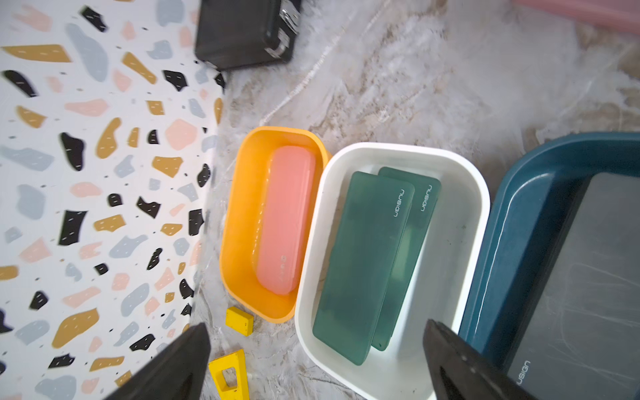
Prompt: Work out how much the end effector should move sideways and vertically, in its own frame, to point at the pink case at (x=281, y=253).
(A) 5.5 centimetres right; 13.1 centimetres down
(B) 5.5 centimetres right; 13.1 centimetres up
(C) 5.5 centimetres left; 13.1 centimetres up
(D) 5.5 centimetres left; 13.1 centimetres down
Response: (D) 5.5 centimetres left; 13.1 centimetres down

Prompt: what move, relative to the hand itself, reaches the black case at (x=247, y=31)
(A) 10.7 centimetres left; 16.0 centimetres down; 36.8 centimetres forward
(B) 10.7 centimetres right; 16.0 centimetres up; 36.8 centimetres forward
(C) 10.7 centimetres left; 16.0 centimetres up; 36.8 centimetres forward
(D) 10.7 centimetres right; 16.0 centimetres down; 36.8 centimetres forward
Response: (C) 10.7 centimetres left; 16.0 centimetres up; 36.8 centimetres forward

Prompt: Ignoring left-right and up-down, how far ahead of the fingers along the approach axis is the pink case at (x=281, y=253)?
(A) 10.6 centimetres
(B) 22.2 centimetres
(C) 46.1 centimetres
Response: (B) 22.2 centimetres

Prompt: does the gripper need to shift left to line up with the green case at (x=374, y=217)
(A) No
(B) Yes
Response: (A) No

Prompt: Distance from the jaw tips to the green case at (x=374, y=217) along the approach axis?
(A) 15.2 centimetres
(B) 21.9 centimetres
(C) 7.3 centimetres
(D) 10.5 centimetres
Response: (A) 15.2 centimetres

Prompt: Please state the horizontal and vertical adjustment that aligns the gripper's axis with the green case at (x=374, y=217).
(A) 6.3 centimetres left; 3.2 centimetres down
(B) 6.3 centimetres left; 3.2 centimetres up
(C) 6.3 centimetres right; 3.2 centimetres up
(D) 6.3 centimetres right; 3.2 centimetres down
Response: (D) 6.3 centimetres right; 3.2 centimetres down

